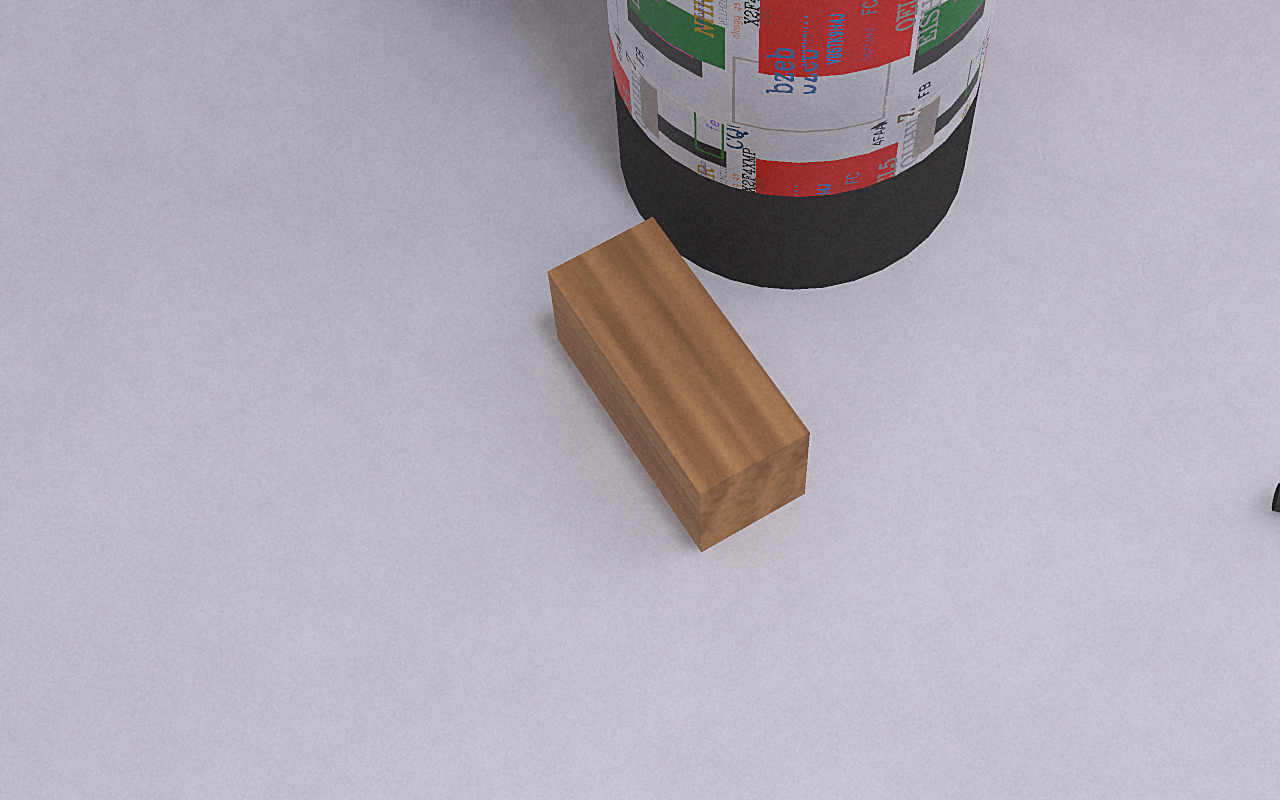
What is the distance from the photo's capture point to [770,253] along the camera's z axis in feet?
1.51

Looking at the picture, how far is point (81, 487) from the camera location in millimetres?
454

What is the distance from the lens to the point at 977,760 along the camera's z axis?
0.41 m

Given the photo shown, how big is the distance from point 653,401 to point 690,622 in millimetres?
51

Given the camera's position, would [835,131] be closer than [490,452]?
Yes

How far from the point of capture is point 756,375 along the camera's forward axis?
42.6cm

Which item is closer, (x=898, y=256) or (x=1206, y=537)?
(x=1206, y=537)

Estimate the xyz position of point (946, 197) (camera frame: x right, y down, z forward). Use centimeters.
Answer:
(7.5, -4.9, 47.2)

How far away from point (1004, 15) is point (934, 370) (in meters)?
0.11

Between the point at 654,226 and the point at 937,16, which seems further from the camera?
the point at 654,226

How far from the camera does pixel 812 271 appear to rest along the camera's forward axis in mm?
465

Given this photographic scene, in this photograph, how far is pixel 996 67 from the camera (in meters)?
0.50

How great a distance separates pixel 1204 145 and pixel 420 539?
22.0 centimetres

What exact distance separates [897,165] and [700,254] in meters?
0.06

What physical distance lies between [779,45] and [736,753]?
0.15 metres

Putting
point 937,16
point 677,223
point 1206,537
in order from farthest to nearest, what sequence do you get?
point 677,223, point 1206,537, point 937,16

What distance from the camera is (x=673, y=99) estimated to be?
1.388ft

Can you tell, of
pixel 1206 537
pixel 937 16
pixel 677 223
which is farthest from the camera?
pixel 677 223

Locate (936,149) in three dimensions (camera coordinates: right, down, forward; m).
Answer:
(0.068, -0.057, 0.443)

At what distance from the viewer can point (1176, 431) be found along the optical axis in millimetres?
450

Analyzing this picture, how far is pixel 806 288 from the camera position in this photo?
0.47m

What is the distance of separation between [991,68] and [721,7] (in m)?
0.14

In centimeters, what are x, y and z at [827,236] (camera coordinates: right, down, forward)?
(4.4, -3.8, 45.2)
